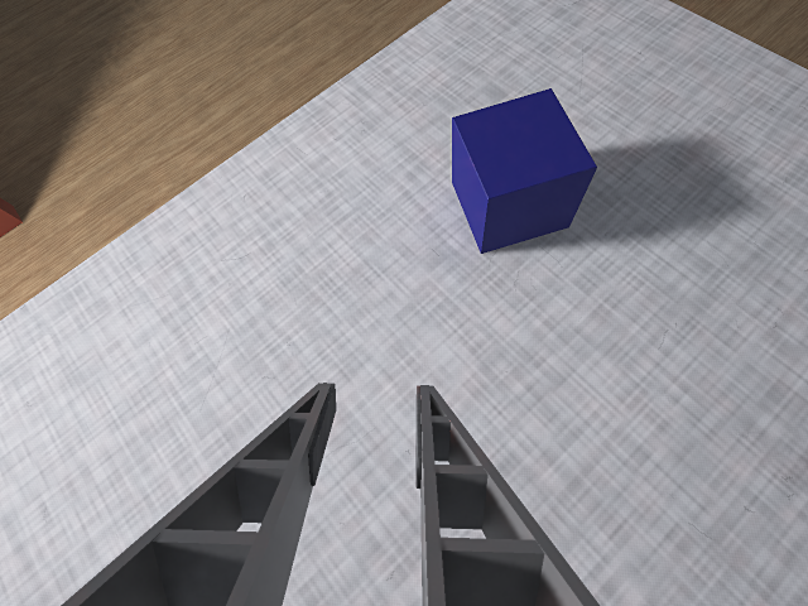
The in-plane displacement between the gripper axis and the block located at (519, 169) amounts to 0.065 m right and 0.060 m up.
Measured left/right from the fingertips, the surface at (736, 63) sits 0.237 m right.
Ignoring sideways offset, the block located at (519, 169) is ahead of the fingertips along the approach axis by 0.117 m.
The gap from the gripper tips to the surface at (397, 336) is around 0.121 m.
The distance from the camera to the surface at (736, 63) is 0.306 m.
